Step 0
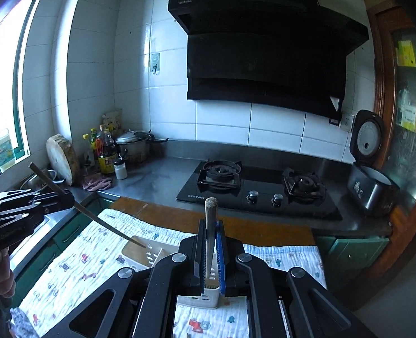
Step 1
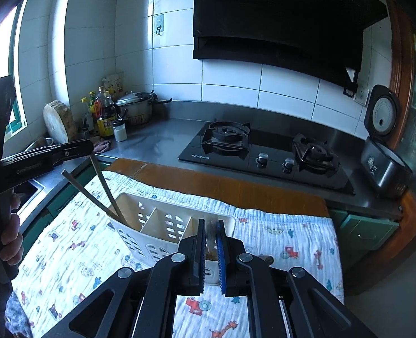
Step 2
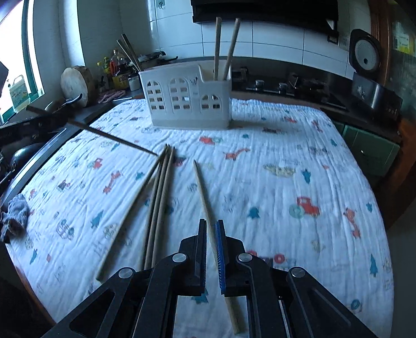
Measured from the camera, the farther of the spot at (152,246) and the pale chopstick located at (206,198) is the pale chopstick located at (206,198).
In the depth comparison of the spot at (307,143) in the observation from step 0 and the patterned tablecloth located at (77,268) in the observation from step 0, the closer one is the patterned tablecloth located at (77,268) in the observation from step 0.
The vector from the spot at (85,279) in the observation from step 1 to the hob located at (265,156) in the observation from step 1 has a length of 689 millimetres.
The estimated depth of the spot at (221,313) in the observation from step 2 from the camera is 114 millimetres.
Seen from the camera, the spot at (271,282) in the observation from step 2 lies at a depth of 57 millimetres.
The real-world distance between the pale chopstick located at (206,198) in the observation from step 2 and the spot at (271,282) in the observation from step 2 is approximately 166 millimetres.
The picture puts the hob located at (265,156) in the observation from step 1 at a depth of 642 millimetres.
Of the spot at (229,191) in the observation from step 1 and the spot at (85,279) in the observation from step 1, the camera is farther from the spot at (229,191) in the observation from step 1.
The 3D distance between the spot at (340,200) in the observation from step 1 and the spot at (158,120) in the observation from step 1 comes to 1050 millimetres.
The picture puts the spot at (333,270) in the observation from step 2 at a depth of 126 millimetres.
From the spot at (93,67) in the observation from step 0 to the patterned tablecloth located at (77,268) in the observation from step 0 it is 1150 millimetres.
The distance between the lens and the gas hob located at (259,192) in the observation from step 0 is 770 millimetres.
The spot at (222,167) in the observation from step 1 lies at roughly 630 millimetres from the camera.
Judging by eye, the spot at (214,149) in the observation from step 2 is 300 millimetres from the camera.
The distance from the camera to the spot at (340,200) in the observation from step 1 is 492 millimetres.
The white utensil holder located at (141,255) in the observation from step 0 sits 320 millimetres from the camera.
